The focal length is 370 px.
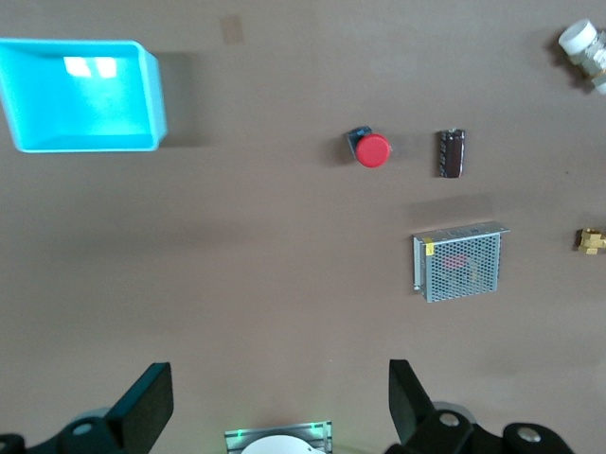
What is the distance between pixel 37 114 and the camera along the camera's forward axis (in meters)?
0.408

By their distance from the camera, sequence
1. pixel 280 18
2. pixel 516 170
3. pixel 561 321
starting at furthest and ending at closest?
pixel 561 321 → pixel 516 170 → pixel 280 18

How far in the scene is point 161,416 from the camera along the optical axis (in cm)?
13.9

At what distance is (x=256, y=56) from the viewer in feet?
1.436

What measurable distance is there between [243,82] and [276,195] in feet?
0.487

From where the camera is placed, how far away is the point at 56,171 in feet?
1.526

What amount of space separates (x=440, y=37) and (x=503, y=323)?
46.6 centimetres

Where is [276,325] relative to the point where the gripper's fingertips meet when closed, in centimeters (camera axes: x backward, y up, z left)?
(-41.7, -8.8, 3.6)

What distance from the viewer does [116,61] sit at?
0.424 meters

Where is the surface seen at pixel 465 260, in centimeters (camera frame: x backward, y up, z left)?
(-52.9, -4.3, -23.1)

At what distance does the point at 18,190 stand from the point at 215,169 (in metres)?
0.254

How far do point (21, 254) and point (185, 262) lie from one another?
22.0cm

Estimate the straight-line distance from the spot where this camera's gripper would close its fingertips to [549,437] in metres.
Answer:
0.102

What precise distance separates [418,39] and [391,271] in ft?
1.052

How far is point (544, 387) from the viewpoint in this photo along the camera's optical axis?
2.256 ft

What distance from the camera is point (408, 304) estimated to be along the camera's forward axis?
589 millimetres

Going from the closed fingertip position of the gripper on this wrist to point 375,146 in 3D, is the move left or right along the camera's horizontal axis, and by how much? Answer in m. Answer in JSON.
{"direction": "right", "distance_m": 0.089}

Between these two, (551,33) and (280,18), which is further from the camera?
(551,33)

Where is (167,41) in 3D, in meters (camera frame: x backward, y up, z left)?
(-0.423, 0.221, 0.161)

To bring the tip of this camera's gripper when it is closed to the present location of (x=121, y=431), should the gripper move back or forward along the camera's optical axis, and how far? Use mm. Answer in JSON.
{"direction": "back", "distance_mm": 53}

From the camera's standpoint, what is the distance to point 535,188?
21.01 inches

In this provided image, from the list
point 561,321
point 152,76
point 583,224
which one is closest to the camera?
point 152,76

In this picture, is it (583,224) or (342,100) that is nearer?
(342,100)

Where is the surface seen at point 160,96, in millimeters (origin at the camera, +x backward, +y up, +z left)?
(-438, 162, 175)

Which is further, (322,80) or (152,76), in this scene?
(322,80)

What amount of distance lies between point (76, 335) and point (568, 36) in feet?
2.578

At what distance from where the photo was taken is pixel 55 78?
16.75 inches
